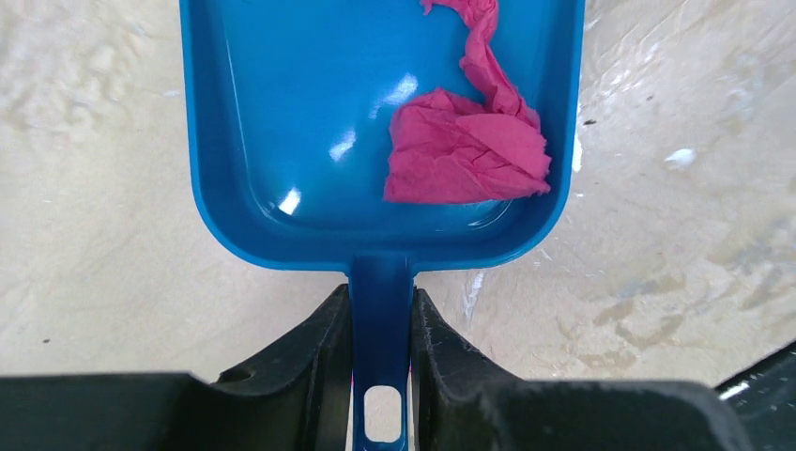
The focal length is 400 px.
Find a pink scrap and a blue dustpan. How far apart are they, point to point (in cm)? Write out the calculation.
Pink scrap: pixel (468, 157), depth: about 12.7 cm
Blue dustpan: pixel (305, 69), depth: about 13.6 cm
Offset in the image plane: about 6.2 cm
Depth offset = 13.6 - 12.7 = 0.9 cm
Distance = sqrt(offset in the image plane^2 + depth offset^2) = sqrt(6.2^2 + 0.9^2) = 6.3 cm
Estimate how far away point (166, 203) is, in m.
0.178
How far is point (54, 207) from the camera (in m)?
0.182
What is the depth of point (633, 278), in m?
0.177
